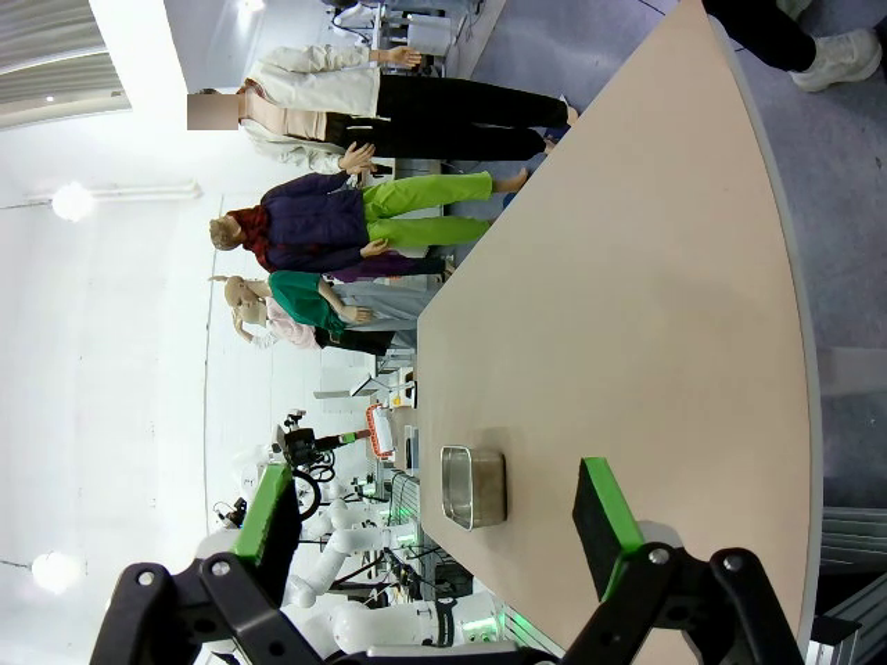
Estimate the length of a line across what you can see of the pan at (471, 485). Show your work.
Real size ≈ 11.6 cm
Edges: (472, 448), (476, 529)
Size in the image = √((476 - 472)² + (529 - 448)²) = 81 px
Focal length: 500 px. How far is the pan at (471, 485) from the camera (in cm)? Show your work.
Distance from the camera = focal length × real size / size in the image = 500 × 11.6 / 81 = 71.6 cm
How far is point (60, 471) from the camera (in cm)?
384.4
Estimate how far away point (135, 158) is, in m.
4.128
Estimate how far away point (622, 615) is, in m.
0.084
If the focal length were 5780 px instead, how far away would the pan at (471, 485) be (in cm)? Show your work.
Distance from the camera = focal length × real size / size in the image = 5780 × 11.6 / 81 = 827.8 cm
